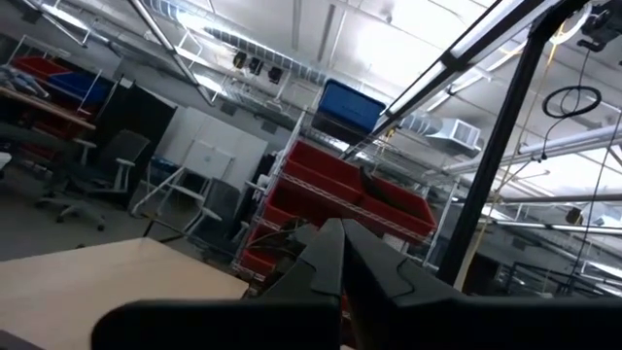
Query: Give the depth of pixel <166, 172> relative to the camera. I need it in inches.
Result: About 177.7 inches.
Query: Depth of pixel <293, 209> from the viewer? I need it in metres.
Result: Maybe 2.203 metres.
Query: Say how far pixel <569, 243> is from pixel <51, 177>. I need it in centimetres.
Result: Around 658.6 centimetres.
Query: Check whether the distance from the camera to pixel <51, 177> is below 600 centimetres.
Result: yes
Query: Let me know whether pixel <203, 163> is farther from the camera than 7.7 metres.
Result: no
